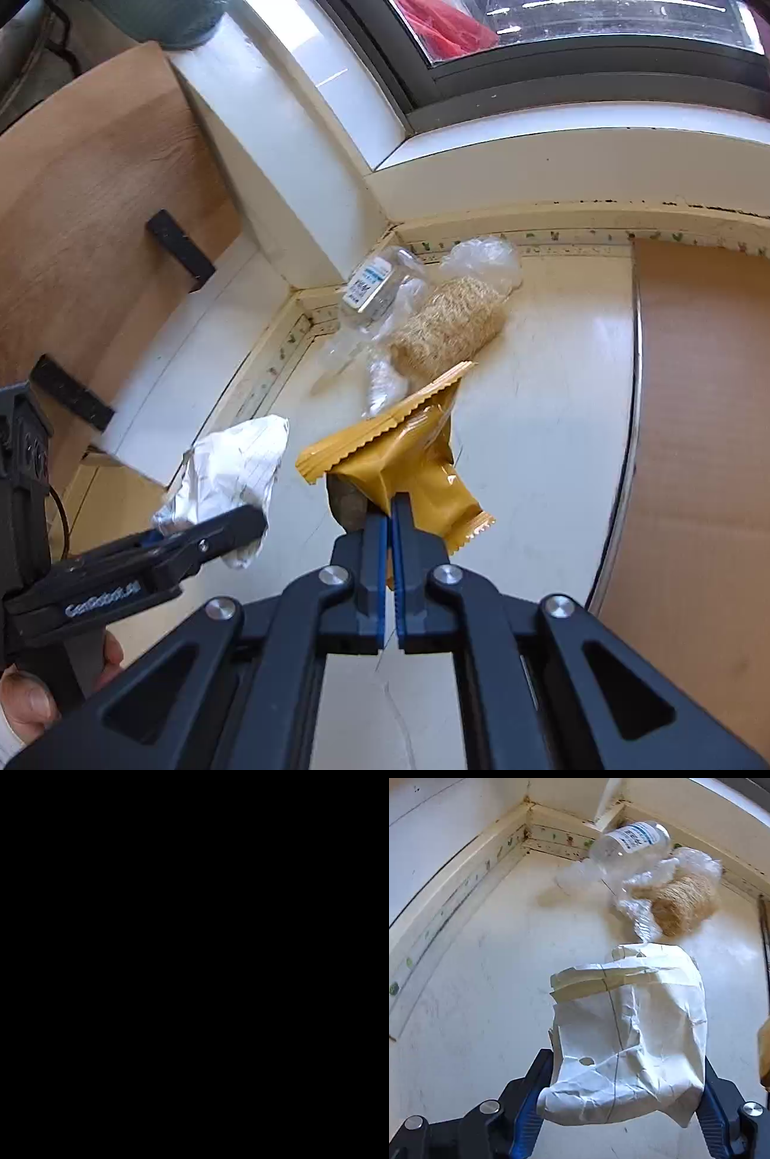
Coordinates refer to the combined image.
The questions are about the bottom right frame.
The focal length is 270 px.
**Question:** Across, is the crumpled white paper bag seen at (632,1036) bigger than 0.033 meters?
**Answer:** Yes.

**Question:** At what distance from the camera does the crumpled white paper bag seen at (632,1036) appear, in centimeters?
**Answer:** Approx. 8.8 centimeters.

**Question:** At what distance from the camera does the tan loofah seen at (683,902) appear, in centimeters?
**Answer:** Approx. 23.0 centimeters.

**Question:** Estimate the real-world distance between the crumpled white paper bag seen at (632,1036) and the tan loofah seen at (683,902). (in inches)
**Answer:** Approx. 7.0 inches.

